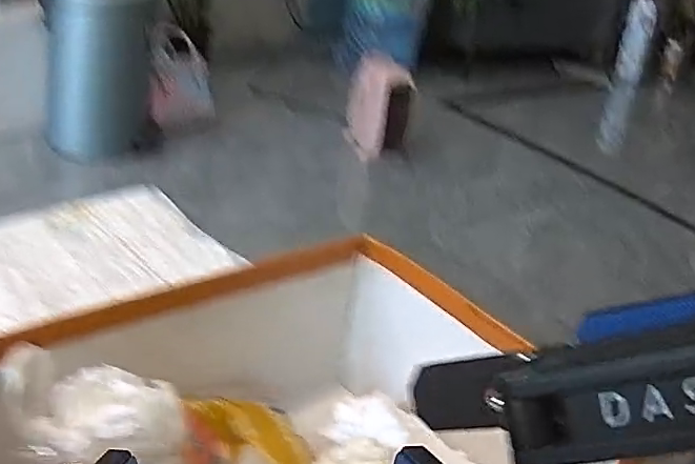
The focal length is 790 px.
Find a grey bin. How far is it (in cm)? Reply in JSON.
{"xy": [101, 24], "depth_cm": 159.3}
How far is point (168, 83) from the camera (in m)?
1.867
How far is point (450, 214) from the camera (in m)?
1.730
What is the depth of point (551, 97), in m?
2.704
